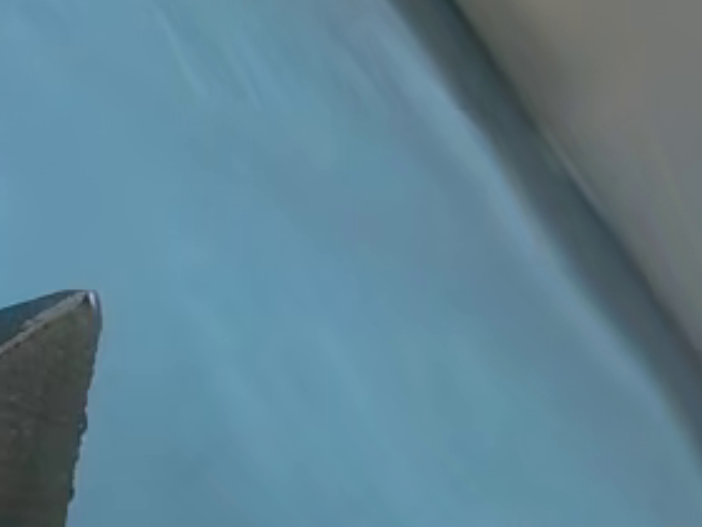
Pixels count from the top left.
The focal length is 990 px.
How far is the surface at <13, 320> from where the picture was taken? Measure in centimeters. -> Somewhere near 8.7cm.
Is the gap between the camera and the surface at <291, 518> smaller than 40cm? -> yes
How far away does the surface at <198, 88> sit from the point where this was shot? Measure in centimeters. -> About 26.0cm.
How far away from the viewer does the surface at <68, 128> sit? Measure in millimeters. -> The depth is 206mm.
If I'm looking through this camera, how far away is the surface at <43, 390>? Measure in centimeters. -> It's 8.9cm away.
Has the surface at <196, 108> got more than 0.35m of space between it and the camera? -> no
